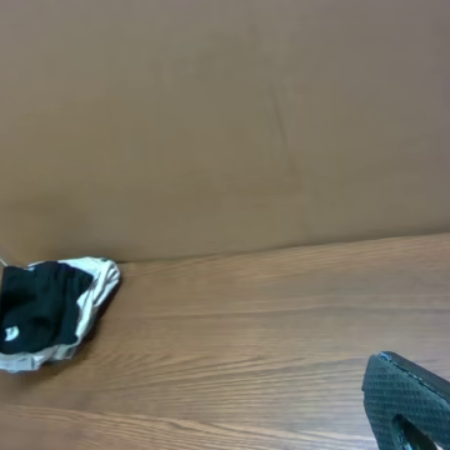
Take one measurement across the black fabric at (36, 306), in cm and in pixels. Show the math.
Physical span ≈ 20.8 cm
Endpoints: (24, 352), (49, 262)
Span in pixels = sqrt((49 - 24)^2 + (352 - 262)^2) = 93 px
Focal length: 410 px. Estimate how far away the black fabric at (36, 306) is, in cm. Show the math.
Depth = focal length * physical span / span in pixels = 410 * 20.8 / 93 = 91.7 cm
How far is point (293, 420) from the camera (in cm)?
62.2
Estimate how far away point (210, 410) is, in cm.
68.5
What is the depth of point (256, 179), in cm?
76.2
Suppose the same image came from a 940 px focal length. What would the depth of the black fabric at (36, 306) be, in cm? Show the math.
Depth = focal length * physical span / span in pixels = 940 * 20.8 / 93 = 210.2 cm
